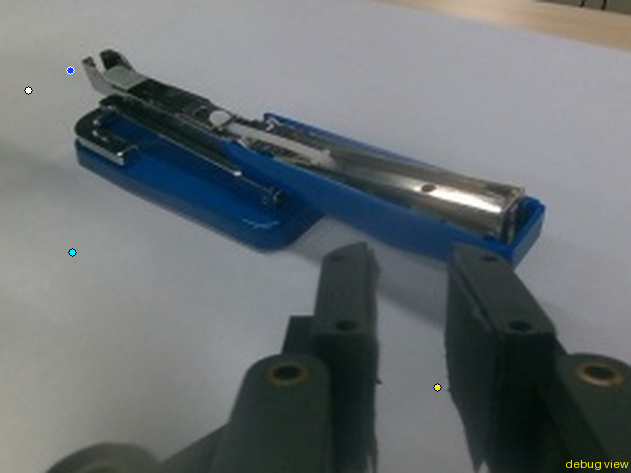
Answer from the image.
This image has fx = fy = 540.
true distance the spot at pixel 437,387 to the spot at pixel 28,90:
30 cm
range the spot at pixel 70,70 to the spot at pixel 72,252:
18 cm
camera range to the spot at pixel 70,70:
35 cm
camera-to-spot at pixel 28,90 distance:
33 cm
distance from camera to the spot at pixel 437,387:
15 cm
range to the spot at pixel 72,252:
22 cm
